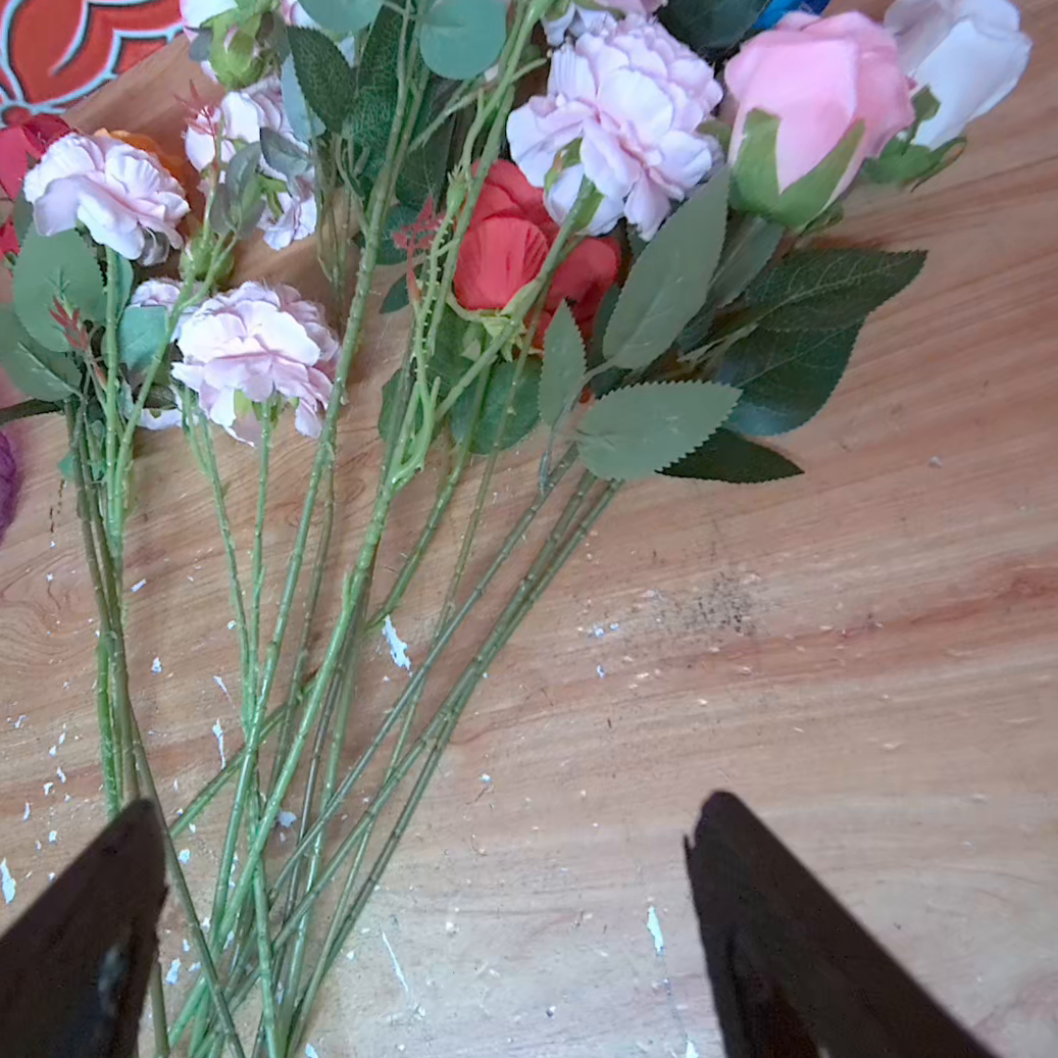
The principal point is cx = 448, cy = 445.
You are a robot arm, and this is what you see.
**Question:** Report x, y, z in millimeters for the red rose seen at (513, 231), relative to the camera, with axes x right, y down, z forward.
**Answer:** (33, -77, 275)

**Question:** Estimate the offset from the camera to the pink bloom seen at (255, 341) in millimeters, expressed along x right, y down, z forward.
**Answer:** (-77, -39, 297)

